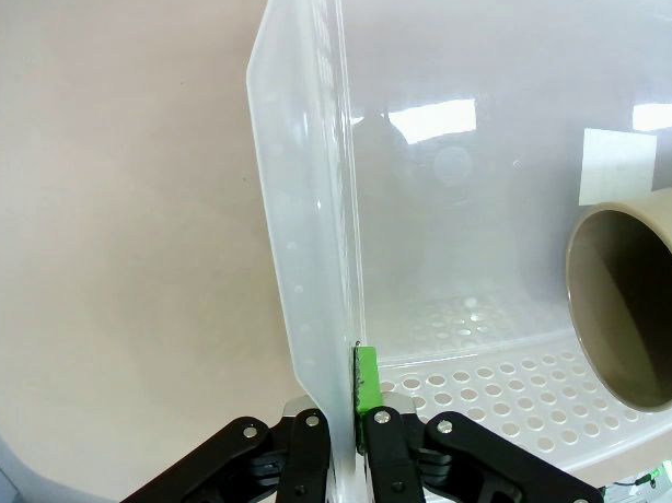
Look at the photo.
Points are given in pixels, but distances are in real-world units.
distance from pixel (26, 16) to pixel (218, 479) is roughly 268 millimetres
The estimated depth of pixel (116, 456) from the camera is 287 millimetres.
Relative to the camera, pixel (218, 479) sits at a depth of 87 millimetres.
The range from the camera to pixel (78, 168) is 196 millimetres.
The camera sees pixel (566, 96) at a depth of 177 millimetres.
Relative to pixel (223, 453), pixel (26, 16) is further back by 65 millimetres.
